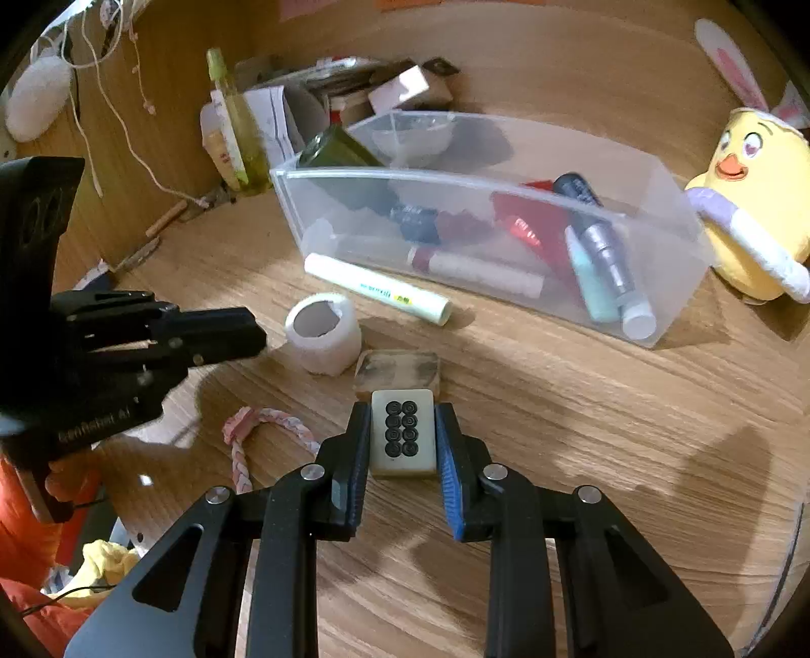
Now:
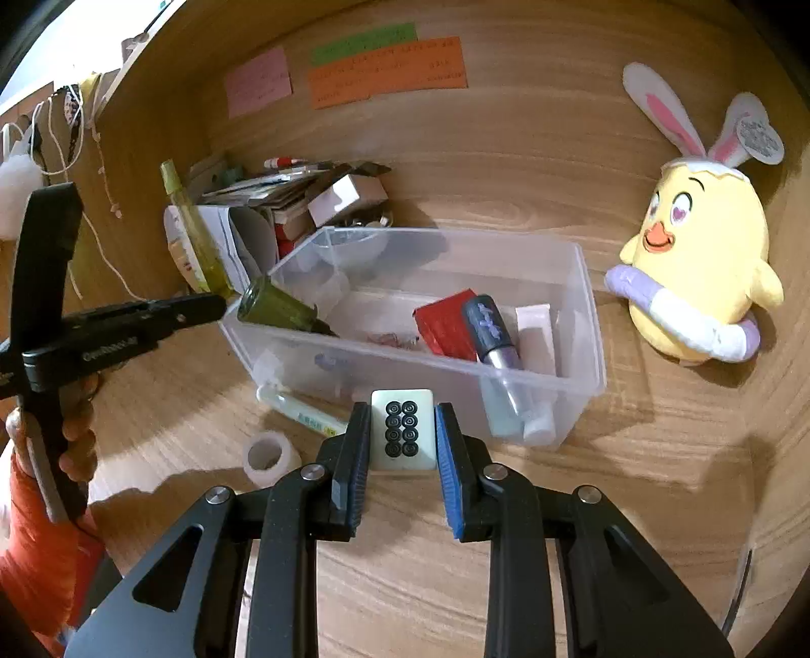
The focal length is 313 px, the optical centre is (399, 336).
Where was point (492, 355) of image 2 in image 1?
[591, 230]
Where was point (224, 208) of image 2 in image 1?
[278, 88]
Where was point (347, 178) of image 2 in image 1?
[415, 69]
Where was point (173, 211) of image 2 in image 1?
[216, 97]
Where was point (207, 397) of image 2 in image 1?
[239, 276]
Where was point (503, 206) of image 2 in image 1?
[573, 121]
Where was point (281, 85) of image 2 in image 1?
out of view
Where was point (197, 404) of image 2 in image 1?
[226, 285]
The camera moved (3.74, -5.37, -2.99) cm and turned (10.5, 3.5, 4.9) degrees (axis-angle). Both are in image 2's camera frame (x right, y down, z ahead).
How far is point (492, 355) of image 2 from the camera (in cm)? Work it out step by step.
Same point in image 1: (591, 230)
Lens distortion: too large to triangulate
Depth ~ 19.0 cm
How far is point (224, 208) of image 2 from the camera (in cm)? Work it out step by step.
Same point in image 1: (278, 88)
Lens distortion: too large to triangulate
Depth ~ 28.8 cm
